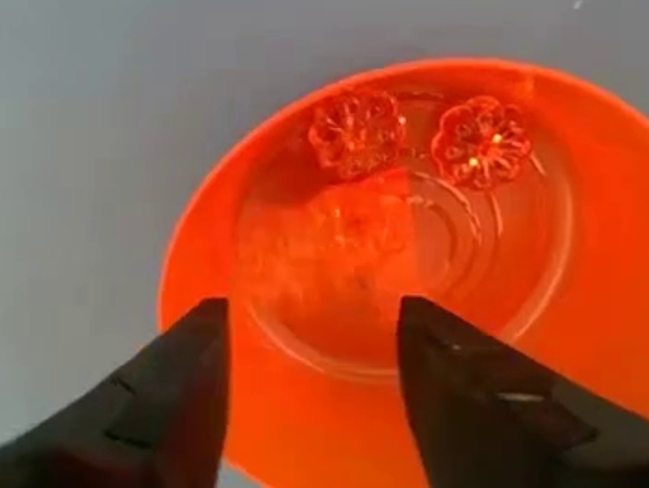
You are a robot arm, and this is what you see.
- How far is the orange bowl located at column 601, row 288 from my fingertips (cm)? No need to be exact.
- approx. 9 centimetres
